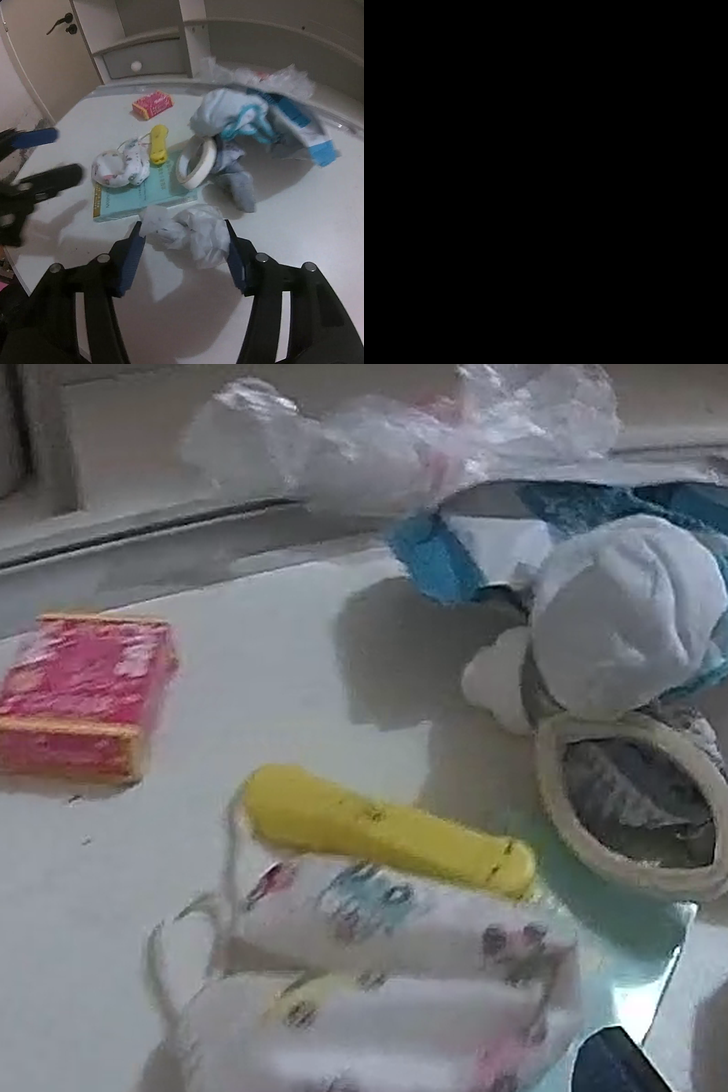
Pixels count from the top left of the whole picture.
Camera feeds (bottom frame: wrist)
(1) In terms of depth, which comes first from the camera: the patterned face mask at (359,1032) or the surface at (150,1059)?
Solution: Of the surface at (150,1059) and the patterned face mask at (359,1032), the one nearer the lens is the patterned face mask at (359,1032).
(2) Which is closer to where the photo was taken from, the surface at (68,952) or the surface at (305,1048)?
Solution: Of the two, the surface at (68,952) and the surface at (305,1048), the one nearest the camera is the surface at (305,1048).
(3) Does the surface at (13,892) fall at a range of less than 100 mm from the camera? Answer yes or no.
Solution: No.
